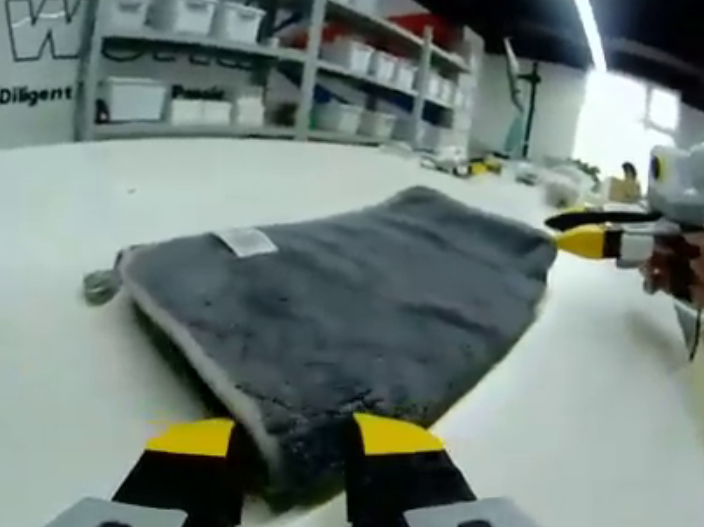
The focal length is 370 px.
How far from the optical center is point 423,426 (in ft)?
0.47

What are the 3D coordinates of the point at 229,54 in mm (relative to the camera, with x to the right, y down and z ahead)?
(-887, -1623, 2421)

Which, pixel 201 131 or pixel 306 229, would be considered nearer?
pixel 306 229

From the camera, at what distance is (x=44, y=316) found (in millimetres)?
147

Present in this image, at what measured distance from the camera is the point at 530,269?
0.30 m

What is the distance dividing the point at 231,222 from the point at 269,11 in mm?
3034

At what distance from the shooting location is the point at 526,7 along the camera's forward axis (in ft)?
10.89

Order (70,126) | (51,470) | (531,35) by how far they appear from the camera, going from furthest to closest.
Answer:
(531,35) > (70,126) > (51,470)

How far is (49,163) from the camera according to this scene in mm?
482

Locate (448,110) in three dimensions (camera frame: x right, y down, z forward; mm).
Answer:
(1307, -1945, 4418)

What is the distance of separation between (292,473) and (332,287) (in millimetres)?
112

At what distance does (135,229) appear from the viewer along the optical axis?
28.1 cm

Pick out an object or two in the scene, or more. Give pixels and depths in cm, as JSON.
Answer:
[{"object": "grey towel", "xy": [334, 301], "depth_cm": 18.7}, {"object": "white label", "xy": [241, 241], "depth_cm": 22.2}]

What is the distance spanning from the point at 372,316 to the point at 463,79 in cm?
512.6

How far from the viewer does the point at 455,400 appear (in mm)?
161

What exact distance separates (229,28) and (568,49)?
4.87 m

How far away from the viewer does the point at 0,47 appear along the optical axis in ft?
3.86

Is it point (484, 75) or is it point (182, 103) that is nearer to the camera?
point (182, 103)
